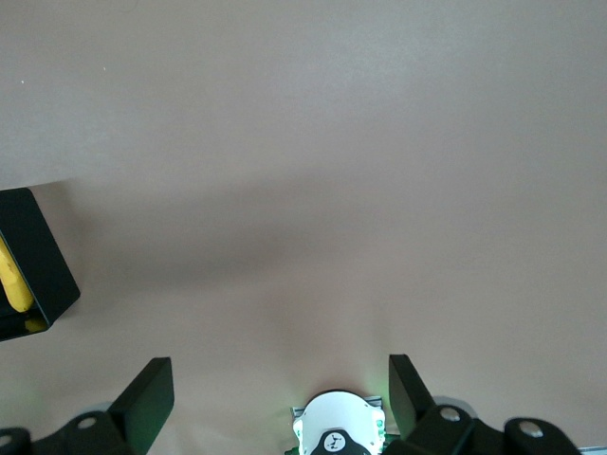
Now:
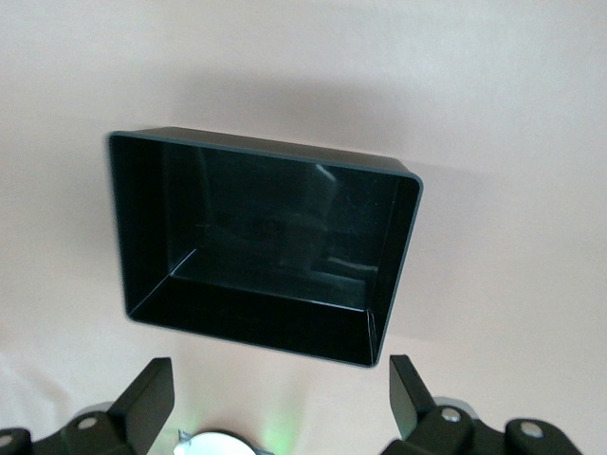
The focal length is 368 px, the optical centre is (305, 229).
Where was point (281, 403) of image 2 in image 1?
[370, 341]
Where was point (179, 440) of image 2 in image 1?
[294, 417]
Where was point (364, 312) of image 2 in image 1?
hidden
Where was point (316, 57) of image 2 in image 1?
[309, 39]
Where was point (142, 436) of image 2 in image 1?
on the gripper
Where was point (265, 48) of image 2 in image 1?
[271, 47]
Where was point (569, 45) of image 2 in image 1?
out of view
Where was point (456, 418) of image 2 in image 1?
on the gripper
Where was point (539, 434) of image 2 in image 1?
on the gripper
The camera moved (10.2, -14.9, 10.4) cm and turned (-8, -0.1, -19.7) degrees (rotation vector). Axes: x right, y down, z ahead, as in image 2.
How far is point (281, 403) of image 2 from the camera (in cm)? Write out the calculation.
Match in image 1: (370, 341)
Lens distortion: small
Without the rotation = (370, 341) rotated by (8, 0.1, 19.7) degrees = (337, 302)
Shift in y = 302 − 403 = -101 px
Pixels from centre = 302 − 229 = 73 px
Depth = (focal length × move down − pixels from centre × move ahead) / shift = (368 × (-14.9) − 73 × 10.4) / (-101) = (-5483.2 − 759.2) / (-101) = -6242.4 / (-101) = 61.8 cm
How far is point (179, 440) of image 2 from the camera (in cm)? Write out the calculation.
Match in image 1: (294, 417)
Lens distortion: small
Without the rotation = (294, 417) rotated by (8, 0.1, 19.7) degrees = (244, 344)
Shift in y = 344 − 440 = -96 px
Pixels from centre = 344 − 229 = 115 px
Depth = (focal length × move down − pixels from centre × move ahead) / shift = (368 × (-14.9) − 115 × 10.4) / (-96) = (-5483.2 − 1196) / (-96) = -6679.2 / (-96) = 69.6 cm
